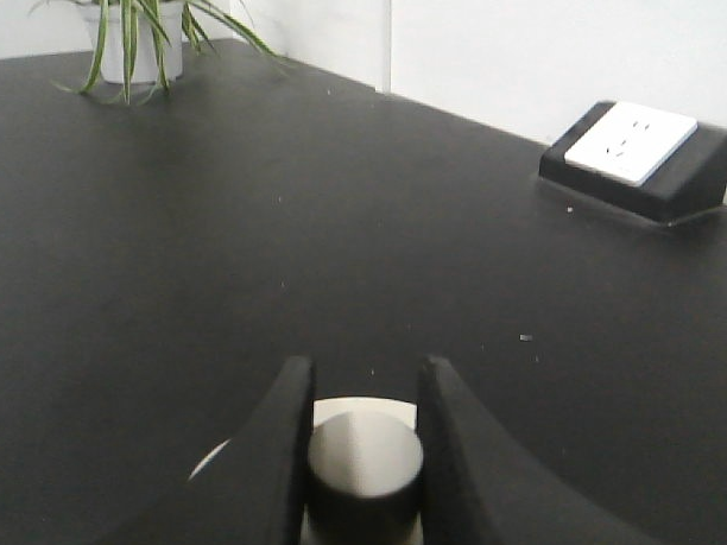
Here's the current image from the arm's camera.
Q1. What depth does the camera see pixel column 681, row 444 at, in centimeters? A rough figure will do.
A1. 30 centimeters.

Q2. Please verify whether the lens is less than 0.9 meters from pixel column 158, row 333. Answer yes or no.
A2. Yes.

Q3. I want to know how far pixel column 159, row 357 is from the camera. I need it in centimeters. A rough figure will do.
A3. 36 centimeters.

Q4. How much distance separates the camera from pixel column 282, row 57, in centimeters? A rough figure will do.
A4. 124 centimeters.

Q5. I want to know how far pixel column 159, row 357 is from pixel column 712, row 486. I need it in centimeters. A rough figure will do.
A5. 30 centimeters.

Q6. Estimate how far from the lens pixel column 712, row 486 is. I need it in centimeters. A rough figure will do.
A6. 28 centimeters.

